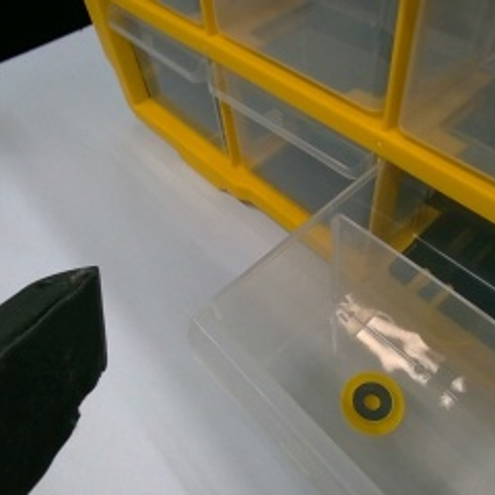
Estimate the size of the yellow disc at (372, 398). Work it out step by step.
Real span ≈ 2.8 cm
Edges: (372, 372), (372, 434)
Apparent span = 434 − 372 = 62 px
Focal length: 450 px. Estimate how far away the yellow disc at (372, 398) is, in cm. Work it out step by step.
Depth = focal length × real span ÷ apparent span = 450 × 2.8 ÷ 62 = 20.3 cm
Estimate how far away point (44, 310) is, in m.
0.069
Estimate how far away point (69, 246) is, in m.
0.317
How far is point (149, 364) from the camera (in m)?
0.259
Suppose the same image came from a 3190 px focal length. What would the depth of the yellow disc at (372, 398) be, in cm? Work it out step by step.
Depth = focal length × real span ÷ apparent span = 3190 × 2.8 ÷ 62 = 144.1 cm
